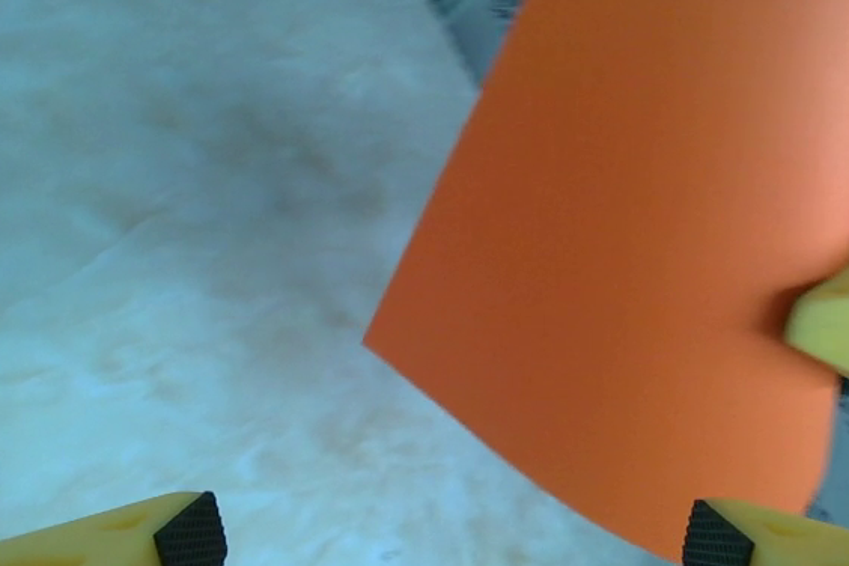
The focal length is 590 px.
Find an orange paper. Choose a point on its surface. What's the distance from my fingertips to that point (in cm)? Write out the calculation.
Where the fingertips would meet: at (454, 525), depth ≈ 9.4 cm
Orange paper: at (651, 182), depth ≈ 17.1 cm
Ahead = object depth − fingertip depth = 17.1 − 9.4 = 7.7 cm
Right of the fingertips ≈ 5.8 cm
Down from the fingertips ≈ -7.1 cm
Straight-line distance = √(ahead² + right² + down²) = √(7.7² + 5.8² + (-7.1)²) = 12.0 cm
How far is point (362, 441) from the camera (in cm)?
36.8
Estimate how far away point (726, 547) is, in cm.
8.2
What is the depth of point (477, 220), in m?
0.194
